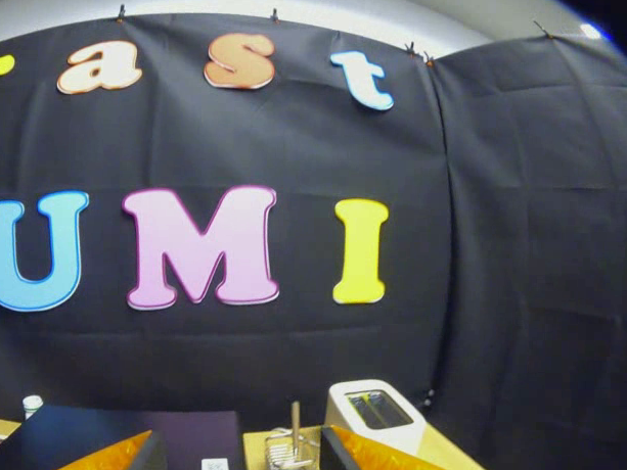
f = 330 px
Distance of the black toaster oven at [196, 445] relative to the white pop-up toaster at [375, 416]? -> 27.9 centimeters
Which of the black toaster oven at [196, 445] and the white pop-up toaster at [375, 416] is the camera farther from? -> the white pop-up toaster
Quick sanity check: the surface at [332, 339] more than 40 centimeters out from the camera? -> yep
Report the depth value at the surface at [453, 326]. -> 103.7 centimeters
From the camera's point of view, how much farther is the surface at [506, 229] than the surface at [288, 378]? -> 14.6 centimeters
Give the 3D distance separating the surface at [288, 378] and the surface at [453, 326]. -> 59.9 centimeters
Tell me the distance from the viewpoint to the surface at [259, 133]. -> 87.4 centimeters
